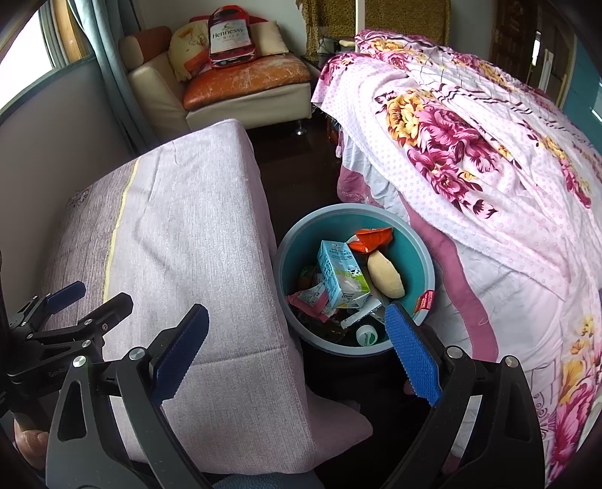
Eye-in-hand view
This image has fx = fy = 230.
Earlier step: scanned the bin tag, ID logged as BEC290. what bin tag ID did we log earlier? BEC290
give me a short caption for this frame Gripper view of a bedroom with a trash bin
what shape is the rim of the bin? round
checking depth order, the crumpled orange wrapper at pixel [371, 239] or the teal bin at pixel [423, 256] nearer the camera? The teal bin
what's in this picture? A teal bin holding wrappers, a carton and other trash sits between a grey cloth-covered surface and a bed with floral bedding, with an armchair in the background and gripper parts in the foreground.
